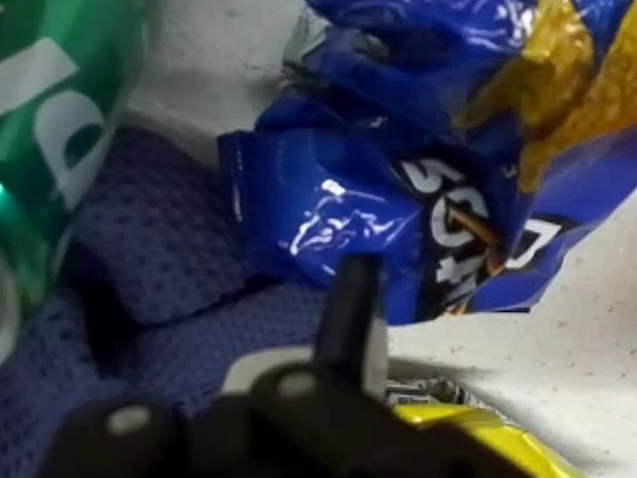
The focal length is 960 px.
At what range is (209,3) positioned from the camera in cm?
24.3

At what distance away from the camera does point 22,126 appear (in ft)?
0.54

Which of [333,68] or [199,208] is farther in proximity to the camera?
[199,208]

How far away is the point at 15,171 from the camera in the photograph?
16.1 cm

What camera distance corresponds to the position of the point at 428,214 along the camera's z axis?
212 millimetres

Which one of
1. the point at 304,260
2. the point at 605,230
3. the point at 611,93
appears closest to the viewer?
the point at 611,93

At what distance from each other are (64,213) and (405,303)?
87 mm

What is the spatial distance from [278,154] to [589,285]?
0.14 meters

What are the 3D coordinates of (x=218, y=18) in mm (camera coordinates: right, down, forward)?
(-25, -56, 246)

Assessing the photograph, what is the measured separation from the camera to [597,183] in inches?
8.47

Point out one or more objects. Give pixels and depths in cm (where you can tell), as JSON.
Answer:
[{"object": "yellow wrapper", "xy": [505, 444]}, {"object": "blue chip bag", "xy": [520, 71], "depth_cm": 18.3}]

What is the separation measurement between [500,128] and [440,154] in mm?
18

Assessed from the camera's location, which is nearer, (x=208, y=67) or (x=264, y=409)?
(x=264, y=409)

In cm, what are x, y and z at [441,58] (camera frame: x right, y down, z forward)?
(2.4, -3.6, 18.5)

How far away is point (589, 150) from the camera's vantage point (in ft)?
0.65

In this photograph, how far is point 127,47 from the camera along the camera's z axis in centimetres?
20.3

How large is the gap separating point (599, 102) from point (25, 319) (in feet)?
0.37

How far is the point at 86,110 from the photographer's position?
7.24 inches
